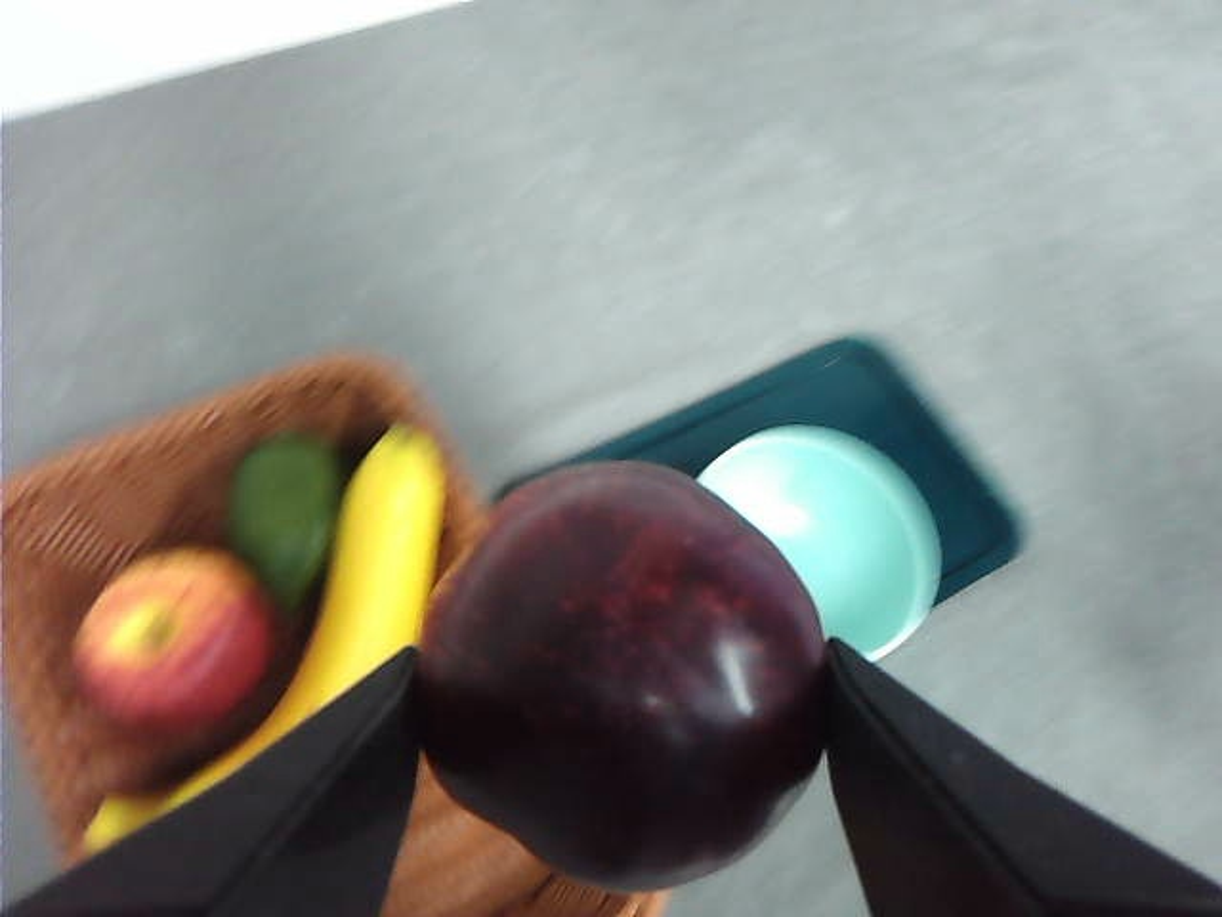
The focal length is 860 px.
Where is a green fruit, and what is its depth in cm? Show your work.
Location: (289, 512)
Opposite edges: (267, 589), (298, 432)
Span in the image = sqrt((298 - 267)**2 + (589 - 432)**2) = 160 px
Real span ~ 7.4 cm
Distance = focal length * real span / span in the image = 860 * 7.4 / 160 = 39.8 cm
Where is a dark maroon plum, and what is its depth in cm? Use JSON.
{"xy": [621, 677], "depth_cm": 10.2}
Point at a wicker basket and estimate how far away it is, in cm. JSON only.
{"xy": [115, 497], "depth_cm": 39.1}
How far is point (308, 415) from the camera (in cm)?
41.4
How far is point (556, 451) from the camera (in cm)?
48.5
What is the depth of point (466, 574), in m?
0.119
